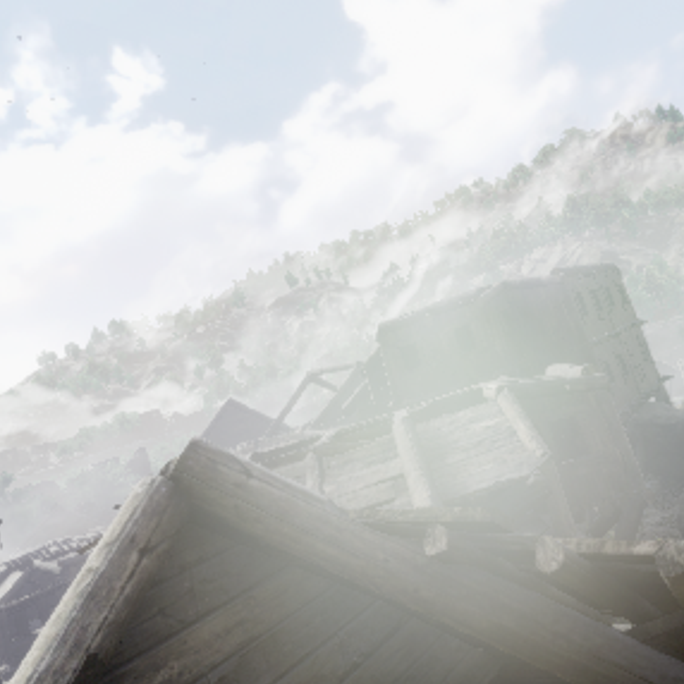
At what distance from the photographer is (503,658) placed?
919cm

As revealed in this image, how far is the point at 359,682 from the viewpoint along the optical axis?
713 cm

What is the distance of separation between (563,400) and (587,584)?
40.9 ft

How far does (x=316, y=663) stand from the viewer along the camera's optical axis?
6781 mm

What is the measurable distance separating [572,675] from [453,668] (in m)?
2.80

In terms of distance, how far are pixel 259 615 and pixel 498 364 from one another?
69.5 ft

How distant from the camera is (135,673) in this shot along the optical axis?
5469 mm

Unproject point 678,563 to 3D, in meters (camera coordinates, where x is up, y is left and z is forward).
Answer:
(-1.34, -2.08, 4.66)

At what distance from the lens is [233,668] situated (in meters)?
6.09

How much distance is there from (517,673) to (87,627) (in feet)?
18.9

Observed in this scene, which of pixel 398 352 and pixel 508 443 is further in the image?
pixel 398 352

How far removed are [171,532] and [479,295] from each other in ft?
73.0

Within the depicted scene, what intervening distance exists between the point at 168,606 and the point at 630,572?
335 centimetres

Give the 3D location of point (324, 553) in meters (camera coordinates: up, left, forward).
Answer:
(-1.48, 0.08, 5.75)

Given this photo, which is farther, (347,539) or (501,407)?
(501,407)

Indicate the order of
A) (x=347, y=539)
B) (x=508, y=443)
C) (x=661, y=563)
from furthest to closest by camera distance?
(x=508, y=443)
(x=347, y=539)
(x=661, y=563)

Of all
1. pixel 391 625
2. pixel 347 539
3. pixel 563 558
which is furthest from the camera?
pixel 391 625

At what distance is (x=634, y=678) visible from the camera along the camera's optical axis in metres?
5.64

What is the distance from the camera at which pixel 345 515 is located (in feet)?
20.0

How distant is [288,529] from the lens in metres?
5.74

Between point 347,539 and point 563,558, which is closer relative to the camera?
point 563,558

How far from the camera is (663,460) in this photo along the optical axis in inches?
1137

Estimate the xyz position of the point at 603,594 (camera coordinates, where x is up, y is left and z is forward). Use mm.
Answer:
(-1908, -2046, 5943)
